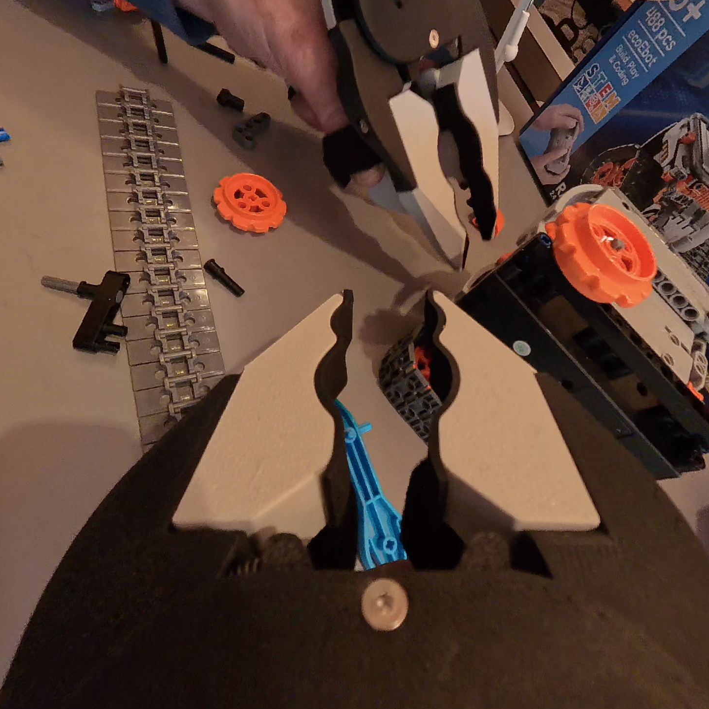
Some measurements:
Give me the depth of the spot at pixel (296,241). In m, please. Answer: 0.246 m
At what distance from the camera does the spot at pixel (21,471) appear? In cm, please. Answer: 16.4 cm
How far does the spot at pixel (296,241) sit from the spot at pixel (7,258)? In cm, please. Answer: 13.5 cm
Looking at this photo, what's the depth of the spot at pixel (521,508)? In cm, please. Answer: 6.4 cm
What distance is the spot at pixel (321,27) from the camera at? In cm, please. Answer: 17.3 cm
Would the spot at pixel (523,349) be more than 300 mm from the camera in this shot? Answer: no
